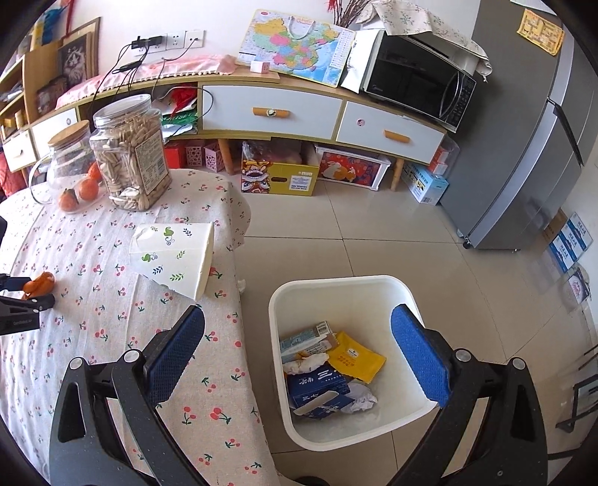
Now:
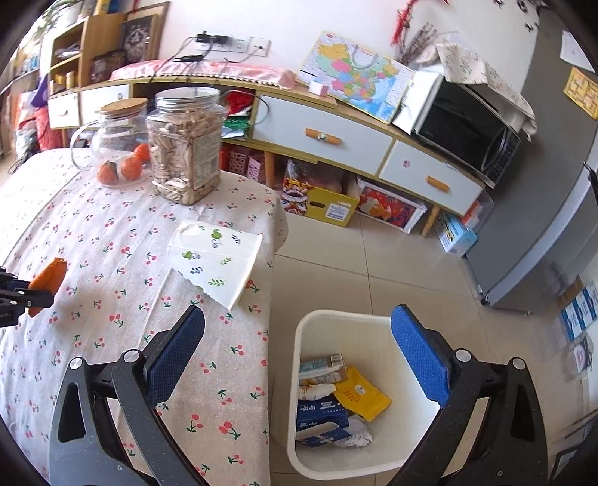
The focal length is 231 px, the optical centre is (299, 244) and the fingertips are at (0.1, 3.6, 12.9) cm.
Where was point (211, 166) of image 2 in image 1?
[159, 168]
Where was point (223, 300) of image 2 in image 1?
[187, 292]
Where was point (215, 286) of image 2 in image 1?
[177, 281]
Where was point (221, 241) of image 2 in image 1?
[173, 237]
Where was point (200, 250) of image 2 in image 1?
[156, 251]
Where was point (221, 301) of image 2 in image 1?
[186, 294]
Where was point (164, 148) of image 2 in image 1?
[111, 163]
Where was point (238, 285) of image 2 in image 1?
[197, 274]
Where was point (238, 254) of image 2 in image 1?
[191, 246]
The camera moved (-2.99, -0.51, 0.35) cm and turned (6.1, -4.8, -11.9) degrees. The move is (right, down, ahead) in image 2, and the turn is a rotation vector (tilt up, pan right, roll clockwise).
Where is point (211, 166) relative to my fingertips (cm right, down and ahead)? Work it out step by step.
In image 1: (159, 168)
Lens distortion: too large to triangulate
Depth ≈ 30.1 cm
Right of the camera ≈ -12.5 cm
Down from the camera ≈ -11.1 cm
Offset = (right, down, depth) - fingertips = (-12.5, -11.1, 30.1) - (0.1, 3.6, 12.9) = (-12.6, -14.7, 17.2) cm
If I closed now, would that point be between the fingertips? no
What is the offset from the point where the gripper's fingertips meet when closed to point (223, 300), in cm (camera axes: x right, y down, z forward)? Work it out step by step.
In image 1: (187, 292)
Lens distortion: too large to triangulate
Depth ≈ 19.8 cm
Right of the camera ≈ -6.9 cm
Down from the camera ≈ 5.1 cm
Offset = (right, down, depth) - fingertips = (-6.9, 5.1, 19.8) - (0.1, 3.6, 12.9) = (-7.0, 1.5, 6.9) cm
If I closed now, would that point be between the fingertips? no
